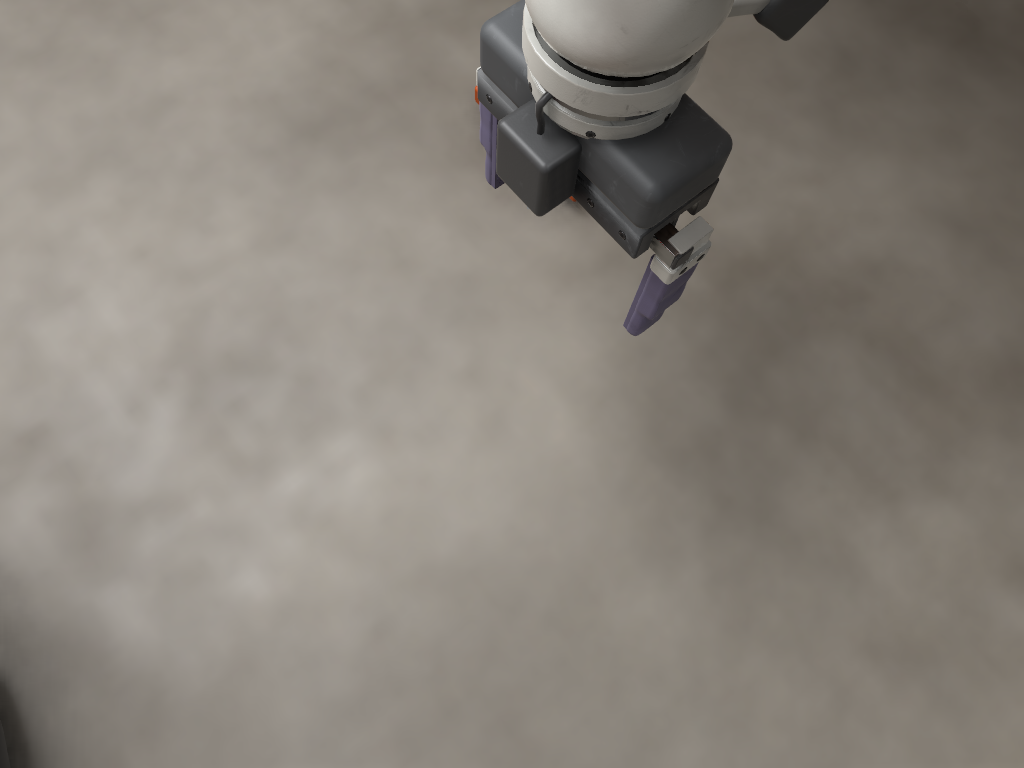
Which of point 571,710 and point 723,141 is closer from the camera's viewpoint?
point 723,141

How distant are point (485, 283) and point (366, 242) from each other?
0.333ft

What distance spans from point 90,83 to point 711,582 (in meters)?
0.648

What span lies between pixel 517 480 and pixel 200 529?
0.222 m

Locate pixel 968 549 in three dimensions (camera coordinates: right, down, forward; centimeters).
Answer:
(32.2, 11.7, 53.7)

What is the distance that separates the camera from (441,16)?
69.0 cm

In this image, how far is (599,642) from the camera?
50.8cm

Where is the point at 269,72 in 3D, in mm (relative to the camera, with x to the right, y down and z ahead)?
(-211, -271, 662)

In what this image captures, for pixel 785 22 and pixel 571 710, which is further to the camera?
pixel 571 710

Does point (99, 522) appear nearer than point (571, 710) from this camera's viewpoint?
No

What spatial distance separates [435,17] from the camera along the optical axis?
2.262ft

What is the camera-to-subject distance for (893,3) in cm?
71.3

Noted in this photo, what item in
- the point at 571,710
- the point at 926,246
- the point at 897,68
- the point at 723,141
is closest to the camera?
the point at 723,141

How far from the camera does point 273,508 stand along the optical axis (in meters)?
0.532

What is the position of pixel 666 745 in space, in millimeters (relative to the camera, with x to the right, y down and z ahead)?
(99, 231, 487)

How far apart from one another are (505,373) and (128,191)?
1.123ft

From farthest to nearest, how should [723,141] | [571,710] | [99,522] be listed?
[99,522] → [571,710] → [723,141]

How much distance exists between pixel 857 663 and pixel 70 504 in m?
0.547

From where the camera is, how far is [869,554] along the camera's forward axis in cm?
53.4

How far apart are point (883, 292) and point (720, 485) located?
0.704ft

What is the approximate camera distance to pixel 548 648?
505 mm

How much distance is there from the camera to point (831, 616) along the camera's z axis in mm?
518

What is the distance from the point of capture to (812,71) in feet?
2.237
